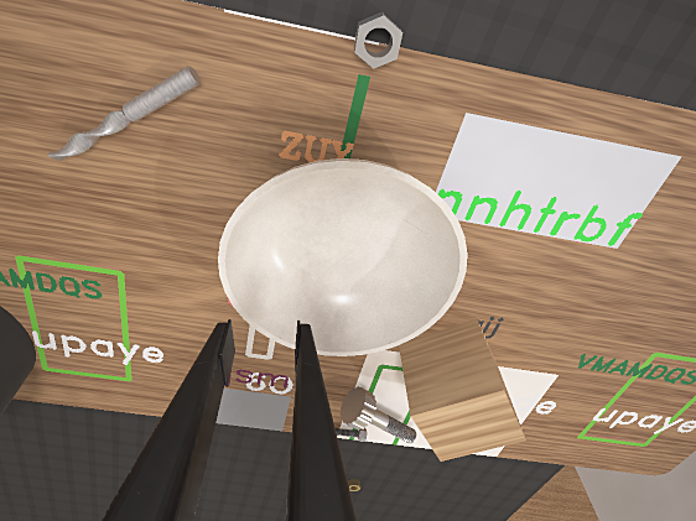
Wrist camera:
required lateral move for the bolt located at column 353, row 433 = right
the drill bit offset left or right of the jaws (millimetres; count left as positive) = +58
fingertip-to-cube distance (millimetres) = 125
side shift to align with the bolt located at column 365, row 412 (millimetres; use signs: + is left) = -43
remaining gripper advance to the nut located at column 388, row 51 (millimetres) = 74
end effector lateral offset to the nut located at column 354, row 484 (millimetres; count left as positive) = -42
